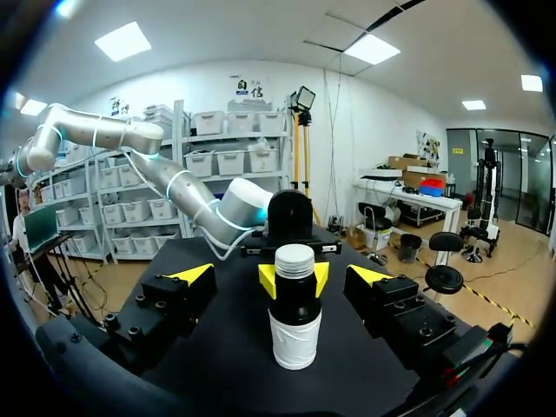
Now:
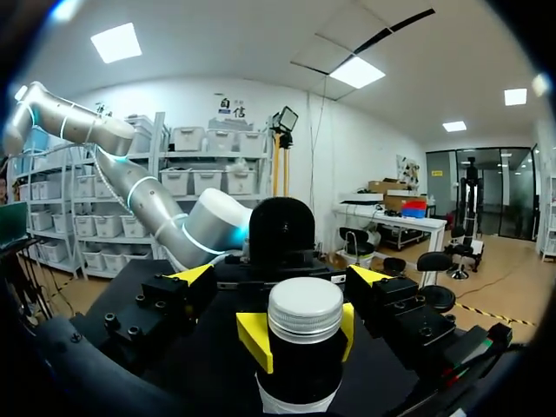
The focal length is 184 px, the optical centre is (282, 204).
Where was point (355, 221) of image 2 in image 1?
[375, 196]
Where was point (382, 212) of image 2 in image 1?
[400, 188]
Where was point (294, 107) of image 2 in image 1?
[311, 85]
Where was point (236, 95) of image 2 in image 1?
[253, 76]
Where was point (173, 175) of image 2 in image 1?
[197, 158]
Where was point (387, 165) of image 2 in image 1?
[407, 140]
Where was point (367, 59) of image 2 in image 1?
[381, 37]
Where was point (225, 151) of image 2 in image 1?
[246, 132]
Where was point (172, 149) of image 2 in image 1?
[194, 134]
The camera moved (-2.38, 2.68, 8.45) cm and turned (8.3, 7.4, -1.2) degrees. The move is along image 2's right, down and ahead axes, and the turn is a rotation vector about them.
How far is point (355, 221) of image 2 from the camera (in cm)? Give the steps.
In image 1: (375, 196)
Lens distortion: too large to triangulate
Estimated depth ≈ 254.2 cm
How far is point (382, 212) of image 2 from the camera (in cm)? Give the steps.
In image 1: (400, 188)
Lens distortion: too large to triangulate
Estimated depth ≈ 185.4 cm
